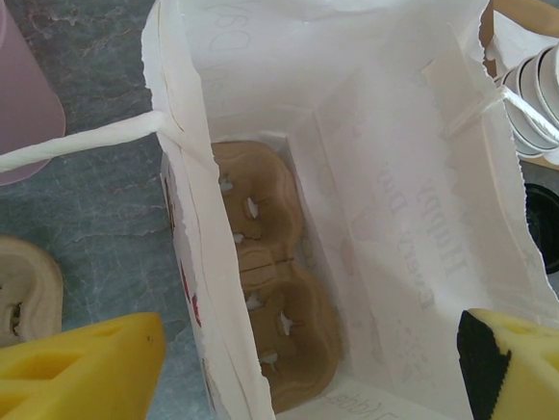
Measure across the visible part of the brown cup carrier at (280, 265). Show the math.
Actual span ≈ 21.0 cm
Endpoints: (252, 142), (311, 397)
Span in pixels = √((311 - 252)² + (397 - 142)²) = 262 px
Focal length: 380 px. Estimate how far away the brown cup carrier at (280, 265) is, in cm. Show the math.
Distance = focal length × actual span / span in pixels = 380 × 21.0 / 262 = 30.5 cm
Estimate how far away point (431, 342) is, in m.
0.21
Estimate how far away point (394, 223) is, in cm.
22.5
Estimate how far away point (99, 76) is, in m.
0.34
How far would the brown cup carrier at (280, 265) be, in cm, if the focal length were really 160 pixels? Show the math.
Distance = focal length × actual span / span in pixels = 160 × 21.0 / 262 = 12.8 cm
